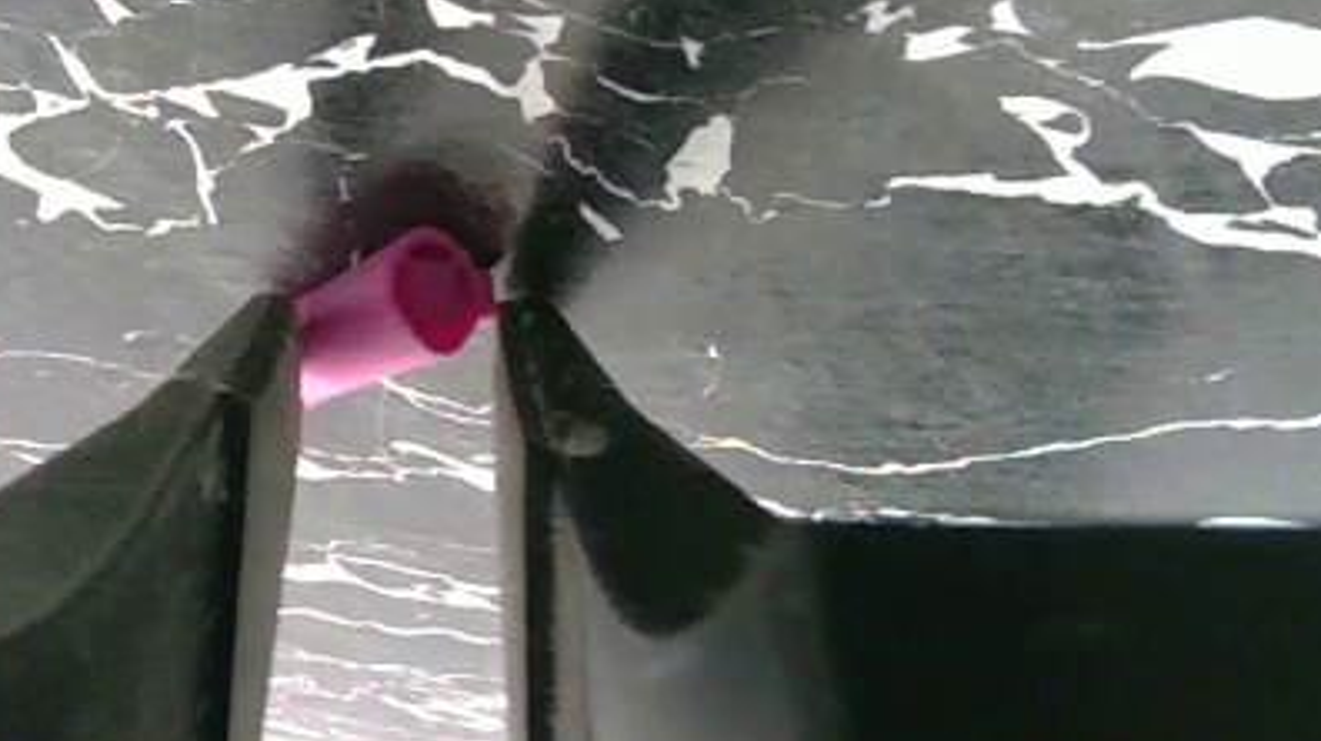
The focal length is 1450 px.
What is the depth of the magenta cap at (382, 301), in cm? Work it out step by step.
True size: about 1.1 cm
Edge pixels: (367, 259), (408, 368)
Size in the image = sqrt((408 - 367)^2 + (368 - 259)^2) = 116 px
Depth = focal length * true size / size in the image = 1450 * 1.1 / 116 = 13.8 cm
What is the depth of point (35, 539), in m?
0.08
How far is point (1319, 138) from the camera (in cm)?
9.3
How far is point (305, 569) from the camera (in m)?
0.29
